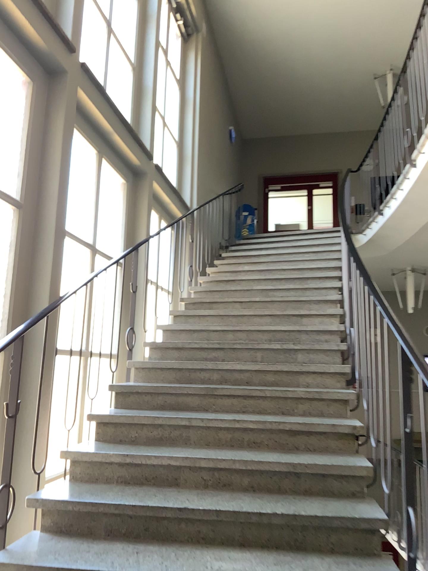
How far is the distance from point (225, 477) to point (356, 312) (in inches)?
57.1

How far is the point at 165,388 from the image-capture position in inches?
131

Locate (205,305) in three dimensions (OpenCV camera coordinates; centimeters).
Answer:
(-8, 26, 470)

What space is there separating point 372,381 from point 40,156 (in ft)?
8.07

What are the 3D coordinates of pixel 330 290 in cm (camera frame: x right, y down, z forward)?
(115, 10, 472)

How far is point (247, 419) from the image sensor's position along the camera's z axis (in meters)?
2.76

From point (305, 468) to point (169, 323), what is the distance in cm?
230

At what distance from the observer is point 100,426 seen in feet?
9.43

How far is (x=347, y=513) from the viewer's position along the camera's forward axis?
2107 mm

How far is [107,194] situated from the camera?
4.37 m

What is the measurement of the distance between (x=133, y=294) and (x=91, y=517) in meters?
1.70

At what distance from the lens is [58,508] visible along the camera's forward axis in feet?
7.11

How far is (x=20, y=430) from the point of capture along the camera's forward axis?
2473mm

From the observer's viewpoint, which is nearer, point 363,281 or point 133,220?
point 363,281

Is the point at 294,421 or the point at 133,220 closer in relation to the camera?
the point at 294,421

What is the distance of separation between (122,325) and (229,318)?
1220 mm

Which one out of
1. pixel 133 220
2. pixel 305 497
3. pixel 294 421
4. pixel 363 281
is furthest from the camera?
pixel 133 220

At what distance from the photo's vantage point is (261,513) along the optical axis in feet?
6.81

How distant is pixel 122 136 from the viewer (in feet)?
13.5

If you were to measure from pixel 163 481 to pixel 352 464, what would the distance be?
0.97 metres

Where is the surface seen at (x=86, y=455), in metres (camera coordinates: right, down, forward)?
(-0.67, 0.93, 2.54)

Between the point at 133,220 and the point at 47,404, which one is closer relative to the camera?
the point at 47,404

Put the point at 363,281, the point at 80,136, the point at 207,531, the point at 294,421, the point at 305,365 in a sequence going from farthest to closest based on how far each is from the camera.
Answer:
the point at 80,136, the point at 305,365, the point at 363,281, the point at 294,421, the point at 207,531
